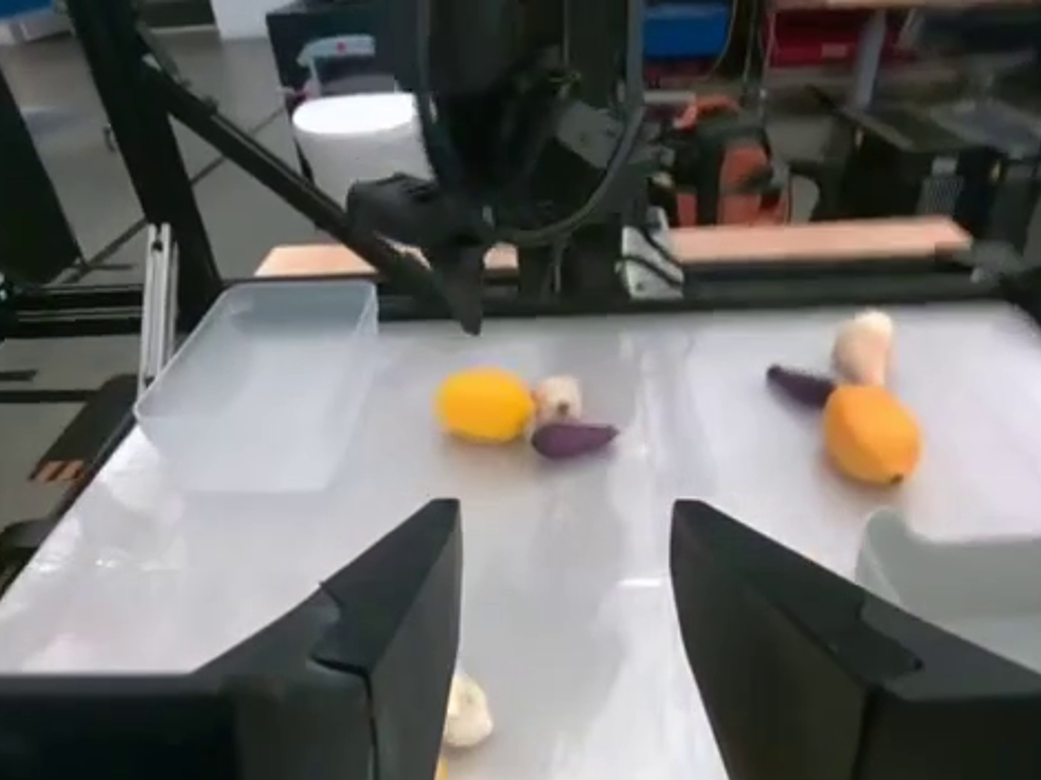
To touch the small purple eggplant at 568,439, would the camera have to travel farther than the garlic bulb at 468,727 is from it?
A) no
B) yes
B) yes
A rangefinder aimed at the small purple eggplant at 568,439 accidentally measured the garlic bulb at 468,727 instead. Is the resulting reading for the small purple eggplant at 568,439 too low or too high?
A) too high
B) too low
B) too low
